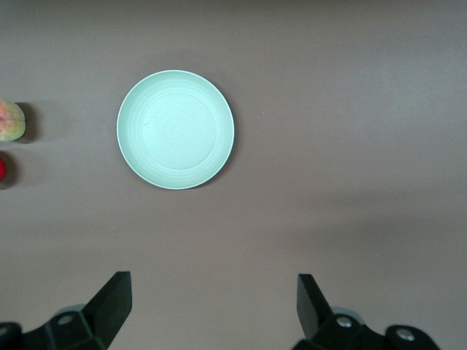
**Sideways, where's the plate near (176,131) compared to the fingertips? Roughly is fine. Tell me briefly.**
About 103 mm left.

**Tell me the along-axis distance from the gripper's tips to the plate. Roughly is fine. Answer in a sentence.**
The plate is 413 mm ahead.

**Find how much the plate is above or below the end effector axis, per the wrist camera. Roughly is fine. Tell me briefly.**
Just 101 mm up.

